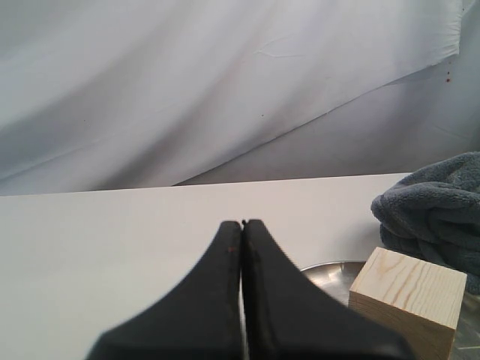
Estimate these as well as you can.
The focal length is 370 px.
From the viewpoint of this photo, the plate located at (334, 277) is 33.2 centimeters away.
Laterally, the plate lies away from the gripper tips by 8.4 centimeters to the right.
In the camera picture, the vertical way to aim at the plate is down.
